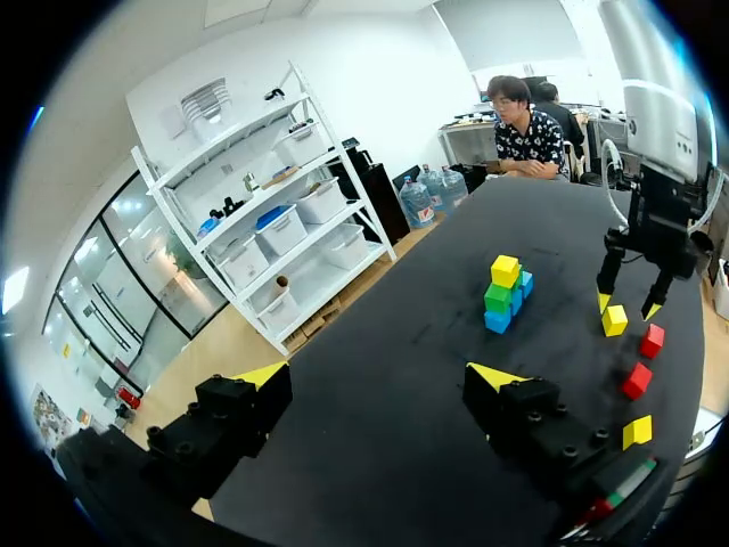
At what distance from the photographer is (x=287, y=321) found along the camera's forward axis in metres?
1.54

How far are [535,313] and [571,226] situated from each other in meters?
0.27

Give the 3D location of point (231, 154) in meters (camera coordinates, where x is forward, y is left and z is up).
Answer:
(1.348, 1.050, 0.907)

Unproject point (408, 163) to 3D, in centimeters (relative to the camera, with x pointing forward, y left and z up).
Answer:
(228.5, -34.1, 120.1)

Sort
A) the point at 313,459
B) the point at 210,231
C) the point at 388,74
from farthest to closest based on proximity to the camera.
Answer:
the point at 388,74 > the point at 210,231 > the point at 313,459

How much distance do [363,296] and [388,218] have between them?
1.58m

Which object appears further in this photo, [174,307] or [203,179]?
[174,307]

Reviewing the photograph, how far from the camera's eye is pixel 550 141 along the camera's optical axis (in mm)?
761

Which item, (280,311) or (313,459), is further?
(280,311)

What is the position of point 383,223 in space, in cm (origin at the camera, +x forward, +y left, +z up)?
(196.6, -6.4, 45.7)

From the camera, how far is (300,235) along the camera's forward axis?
1445 millimetres

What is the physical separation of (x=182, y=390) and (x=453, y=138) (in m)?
4.08

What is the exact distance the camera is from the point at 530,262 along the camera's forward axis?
1.235 feet

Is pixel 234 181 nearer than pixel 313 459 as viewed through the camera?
No

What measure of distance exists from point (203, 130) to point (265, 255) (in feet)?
3.08

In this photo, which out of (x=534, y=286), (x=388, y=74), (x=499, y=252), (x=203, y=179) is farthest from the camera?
(x=388, y=74)

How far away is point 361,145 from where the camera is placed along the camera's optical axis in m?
1.97

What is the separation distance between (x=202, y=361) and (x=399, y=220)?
245.7 cm

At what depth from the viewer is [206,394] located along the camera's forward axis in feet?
0.19

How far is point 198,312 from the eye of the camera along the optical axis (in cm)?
250.8

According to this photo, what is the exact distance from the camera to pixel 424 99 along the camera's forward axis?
6.824 feet

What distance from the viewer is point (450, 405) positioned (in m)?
0.26

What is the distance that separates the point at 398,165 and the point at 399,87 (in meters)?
0.92
